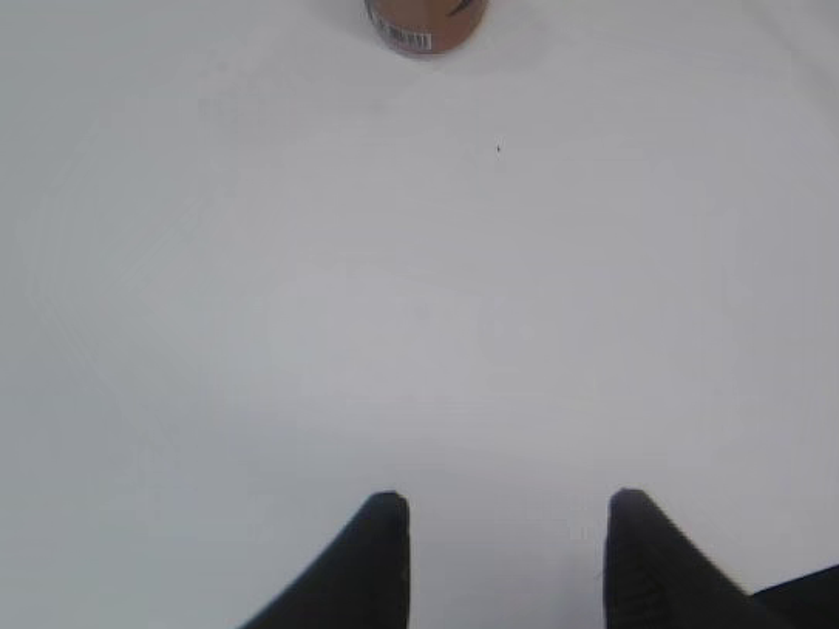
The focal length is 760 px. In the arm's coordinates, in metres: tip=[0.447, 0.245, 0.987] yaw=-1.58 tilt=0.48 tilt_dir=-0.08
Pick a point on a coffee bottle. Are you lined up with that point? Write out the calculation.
Coffee bottle: at (417, 27)
Going straight down, the gripper lands at: (484, 471)
Offset right in the picture ≈ -0.030 m
Offset up in the picture ≈ 0.189 m
Picture right, in the arm's axes = (cos(yaw), sin(yaw)) = (cos(-1.58), sin(-1.58)) = (-0.009, -1.000)
Picture up, in the arm's axes = (-sin(yaw), cos(yaw)) = (1.000, -0.009)
Move = offset right · picture right + offset up · picture up = -0.030 · (-0.009, -1.000) + 0.189 · (1.000, -0.009) = (0.189, 0.028) m
Goal = tip + move = (0.447, 0.245) + (0.189, 0.028) = (0.636, 0.273) m
Distance to move = √(0.189² + 0.028²) = 0.191 m
Lined up (within 0.02 m)? 0.191 ≥ 0.02, so no
